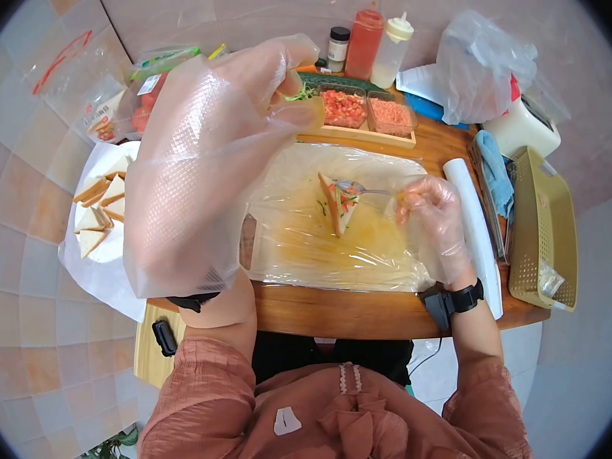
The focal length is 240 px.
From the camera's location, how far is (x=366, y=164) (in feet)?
1.283

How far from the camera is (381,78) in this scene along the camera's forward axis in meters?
0.438

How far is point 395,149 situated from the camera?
1.353ft

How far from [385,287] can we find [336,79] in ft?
1.343

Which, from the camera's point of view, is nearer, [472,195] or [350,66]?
[472,195]

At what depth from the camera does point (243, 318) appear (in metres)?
0.257

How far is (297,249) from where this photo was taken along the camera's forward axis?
35.1 cm

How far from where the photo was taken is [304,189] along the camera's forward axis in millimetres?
375

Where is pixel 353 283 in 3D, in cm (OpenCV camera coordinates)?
(7.2, 8.0, 34.1)

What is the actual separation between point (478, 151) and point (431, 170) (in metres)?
0.139

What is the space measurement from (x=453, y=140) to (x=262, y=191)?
0.442 meters

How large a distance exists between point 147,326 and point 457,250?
2.529ft

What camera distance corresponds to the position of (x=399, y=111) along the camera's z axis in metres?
0.395

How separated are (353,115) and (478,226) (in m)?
0.295

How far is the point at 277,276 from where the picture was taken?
0.337m

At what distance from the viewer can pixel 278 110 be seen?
0.118 metres

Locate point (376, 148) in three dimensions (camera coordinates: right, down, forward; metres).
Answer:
(0.132, -0.151, 0.410)

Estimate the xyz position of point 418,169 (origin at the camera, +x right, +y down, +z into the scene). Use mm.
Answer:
(213, -114, 401)

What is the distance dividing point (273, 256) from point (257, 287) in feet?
0.173
